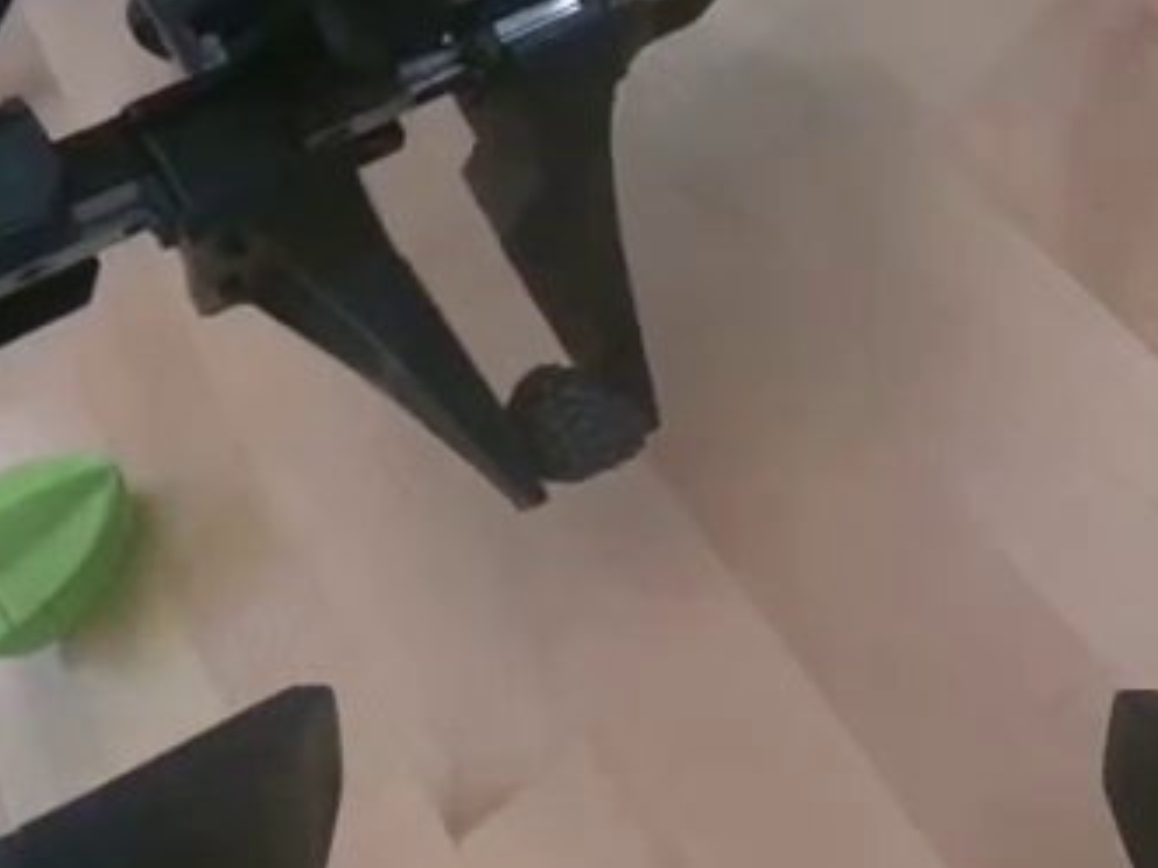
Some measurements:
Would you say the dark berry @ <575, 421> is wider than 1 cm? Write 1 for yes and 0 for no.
1
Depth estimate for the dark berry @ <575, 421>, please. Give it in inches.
about 9 in
